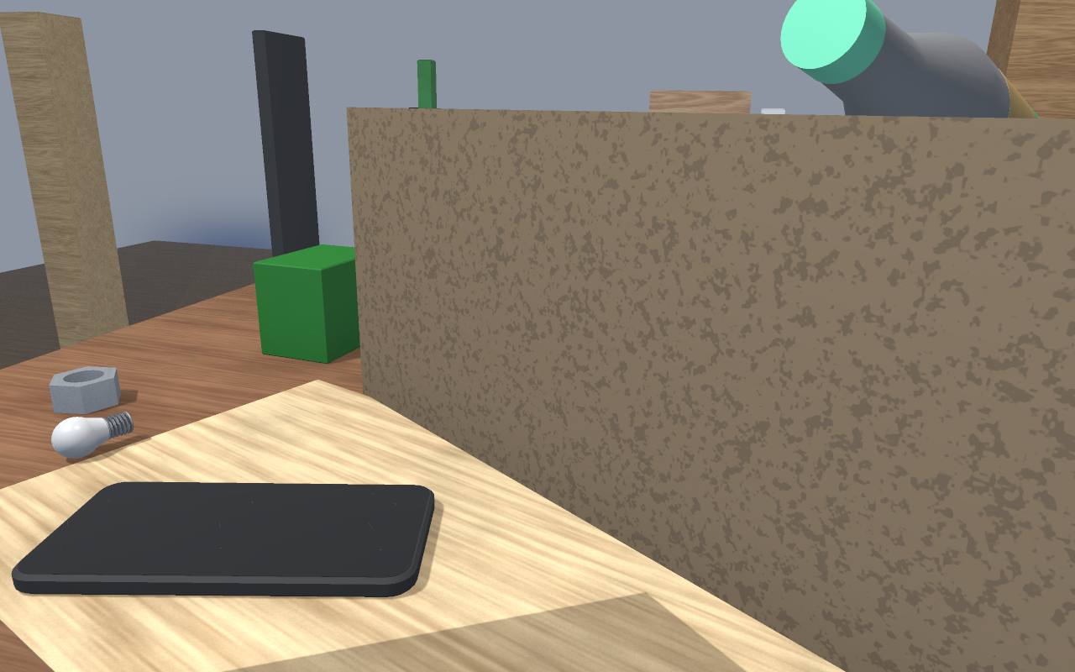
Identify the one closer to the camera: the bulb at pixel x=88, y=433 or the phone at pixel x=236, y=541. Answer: phone
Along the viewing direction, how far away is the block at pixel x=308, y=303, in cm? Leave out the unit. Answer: 48.9
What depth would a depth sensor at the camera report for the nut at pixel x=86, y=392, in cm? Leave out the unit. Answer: 40.8
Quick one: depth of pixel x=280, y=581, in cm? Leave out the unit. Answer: 25.7
